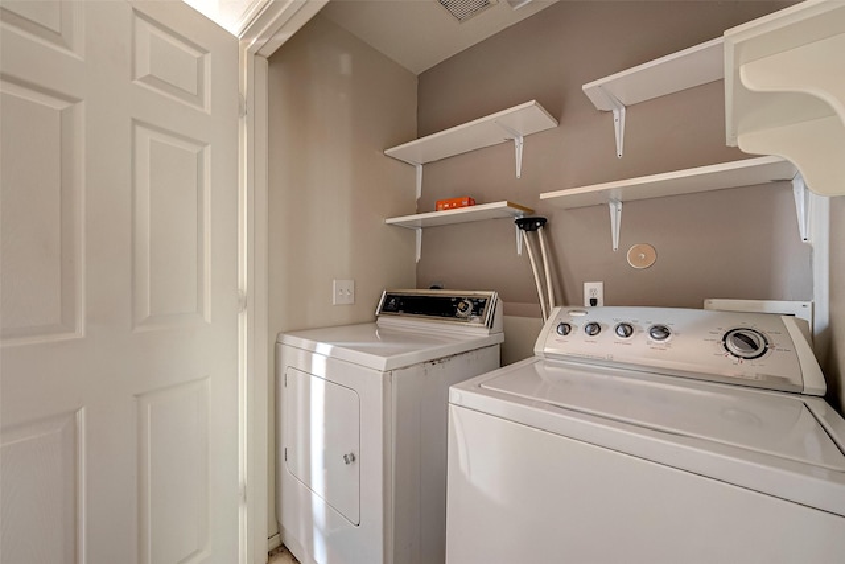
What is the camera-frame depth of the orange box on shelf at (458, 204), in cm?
189.0
